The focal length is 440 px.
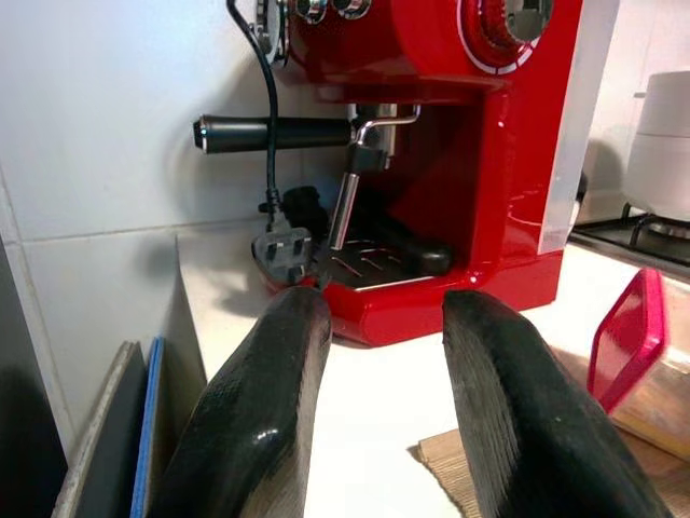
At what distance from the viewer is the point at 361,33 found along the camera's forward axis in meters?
0.267

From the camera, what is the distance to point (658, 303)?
8.78 inches

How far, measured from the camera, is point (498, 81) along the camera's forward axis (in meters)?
0.302

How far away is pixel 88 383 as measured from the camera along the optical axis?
48.8cm

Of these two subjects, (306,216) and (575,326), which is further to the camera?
(306,216)

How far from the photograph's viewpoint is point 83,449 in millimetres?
329

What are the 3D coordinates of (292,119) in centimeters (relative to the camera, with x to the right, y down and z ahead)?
(-4.4, -11.2, 34.5)

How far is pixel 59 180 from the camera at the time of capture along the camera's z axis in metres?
0.417

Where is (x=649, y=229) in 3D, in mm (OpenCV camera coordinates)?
(410, -43, 593)

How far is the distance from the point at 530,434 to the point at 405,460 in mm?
180

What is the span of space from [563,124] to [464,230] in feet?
0.369

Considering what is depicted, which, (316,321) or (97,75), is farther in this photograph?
(97,75)

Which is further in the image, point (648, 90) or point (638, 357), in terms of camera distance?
point (648, 90)

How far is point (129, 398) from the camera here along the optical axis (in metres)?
0.402

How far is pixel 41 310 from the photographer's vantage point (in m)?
0.445

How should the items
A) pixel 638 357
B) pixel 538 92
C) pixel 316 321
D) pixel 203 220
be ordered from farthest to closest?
pixel 203 220, pixel 538 92, pixel 638 357, pixel 316 321

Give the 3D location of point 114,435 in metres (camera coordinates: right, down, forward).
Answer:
(-0.189, 0.141, 0.352)

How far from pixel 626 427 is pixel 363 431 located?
5.42 inches

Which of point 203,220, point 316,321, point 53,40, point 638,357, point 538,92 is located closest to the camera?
point 316,321

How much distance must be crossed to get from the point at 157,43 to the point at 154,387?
328 mm

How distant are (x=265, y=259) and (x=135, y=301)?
242 mm

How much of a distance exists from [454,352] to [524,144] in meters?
0.282

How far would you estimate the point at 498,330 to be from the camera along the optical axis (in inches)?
2.93
